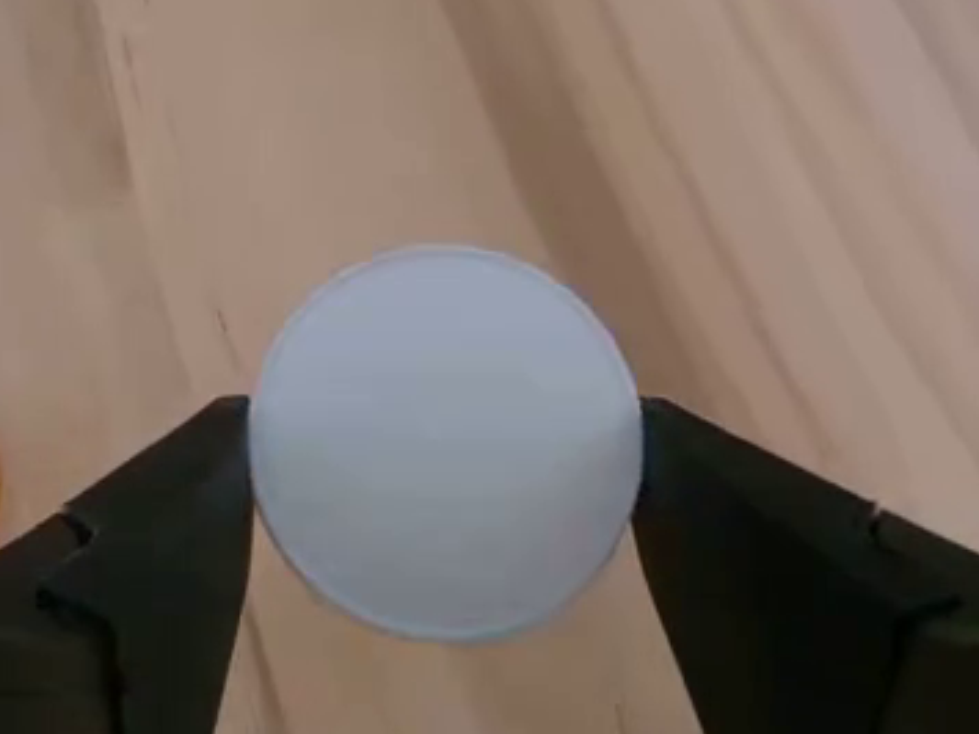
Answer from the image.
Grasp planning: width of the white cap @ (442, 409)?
The width of the white cap @ (442, 409) is 4.2 centimeters.
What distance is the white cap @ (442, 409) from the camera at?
Looking through the camera, the white cap @ (442, 409) is about 9.5 centimeters away.
